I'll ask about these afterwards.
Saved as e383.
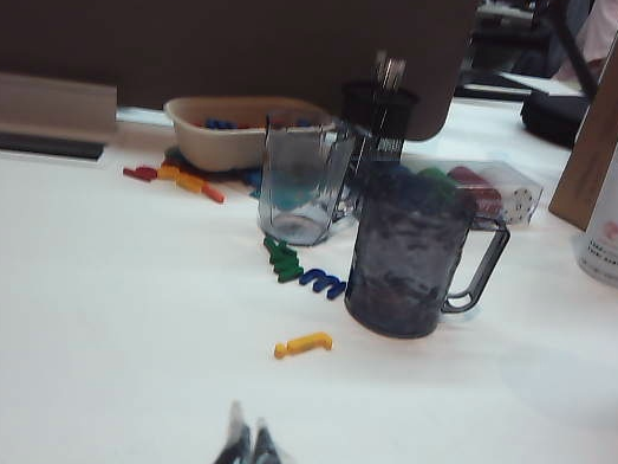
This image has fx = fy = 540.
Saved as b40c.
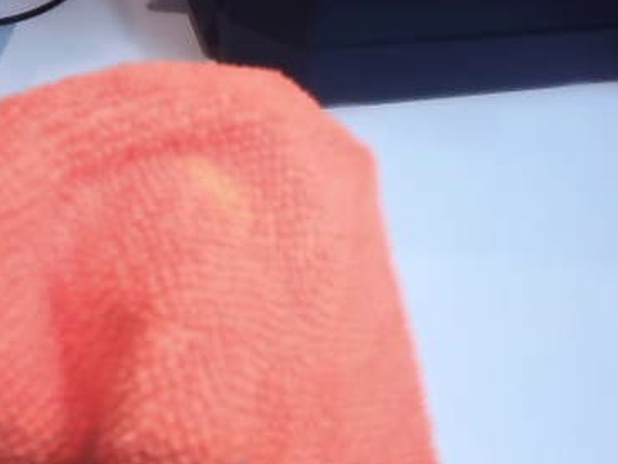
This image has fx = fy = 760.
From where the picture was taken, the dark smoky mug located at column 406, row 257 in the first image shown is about thirty-six centimetres away.
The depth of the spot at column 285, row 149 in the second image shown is eleven centimetres.
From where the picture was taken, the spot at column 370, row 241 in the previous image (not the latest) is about thirty-seven centimetres away.
